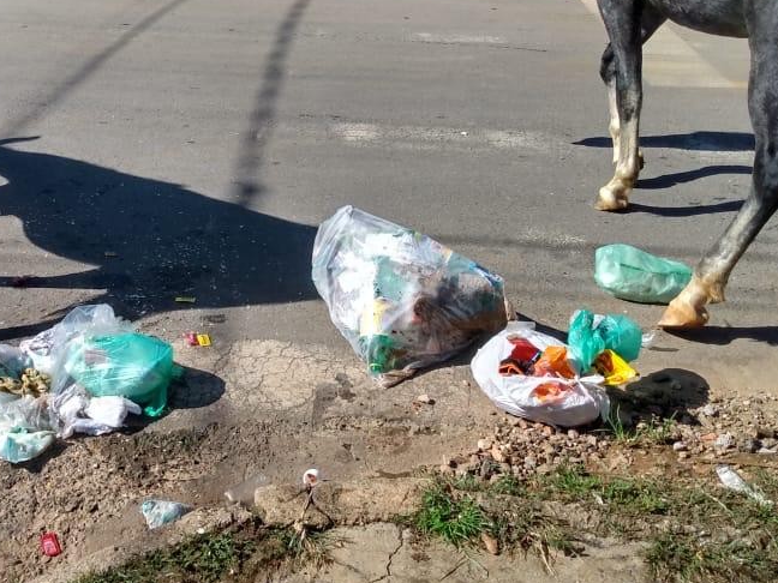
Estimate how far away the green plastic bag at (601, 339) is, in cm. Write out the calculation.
Opposite edges: (566, 342), (643, 342)
Physical size: about 27.3 cm
Size in pixels = 643 - 566 = 77 px
Focal length: about 980 px
Distance = focal length * physical size / size in pixels = 980 * 27.3 / 77 = 347.5 cm
